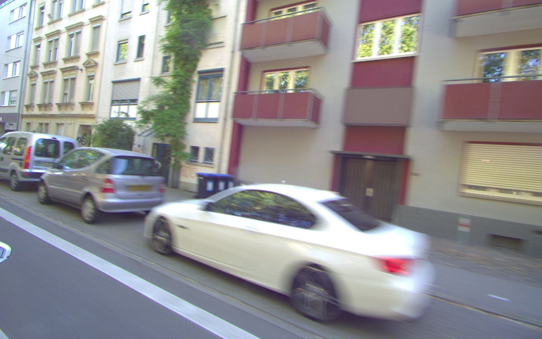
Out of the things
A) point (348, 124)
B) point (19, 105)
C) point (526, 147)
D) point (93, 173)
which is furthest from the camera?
point (19, 105)

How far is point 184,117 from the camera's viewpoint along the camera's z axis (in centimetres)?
1432

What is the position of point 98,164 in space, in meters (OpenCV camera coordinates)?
(-3.74, -0.26, 6.01)

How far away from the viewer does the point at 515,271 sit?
610cm

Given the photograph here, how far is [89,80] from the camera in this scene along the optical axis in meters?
20.0

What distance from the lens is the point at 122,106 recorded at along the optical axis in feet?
57.3

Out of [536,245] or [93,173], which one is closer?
[93,173]

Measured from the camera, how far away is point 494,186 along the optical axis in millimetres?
8172

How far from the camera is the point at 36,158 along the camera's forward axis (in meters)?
8.44

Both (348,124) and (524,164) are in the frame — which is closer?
(524,164)

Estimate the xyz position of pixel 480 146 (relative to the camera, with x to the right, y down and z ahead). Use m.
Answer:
(6.28, -0.90, 8.39)

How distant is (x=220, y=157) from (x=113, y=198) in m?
7.15

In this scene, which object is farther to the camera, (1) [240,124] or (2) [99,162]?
(1) [240,124]

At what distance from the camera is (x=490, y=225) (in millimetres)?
8103

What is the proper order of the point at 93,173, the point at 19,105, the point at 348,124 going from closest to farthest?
the point at 93,173, the point at 348,124, the point at 19,105

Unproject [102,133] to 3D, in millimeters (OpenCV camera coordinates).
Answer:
(-8562, -2100, 14019)

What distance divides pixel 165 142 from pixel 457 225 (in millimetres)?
12829

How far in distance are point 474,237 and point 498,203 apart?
3.75 ft

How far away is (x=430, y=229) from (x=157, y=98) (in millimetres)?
12374

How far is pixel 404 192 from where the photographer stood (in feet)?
30.6

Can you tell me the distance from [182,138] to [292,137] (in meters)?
5.86

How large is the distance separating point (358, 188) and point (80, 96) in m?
20.8

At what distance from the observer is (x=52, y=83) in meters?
23.1
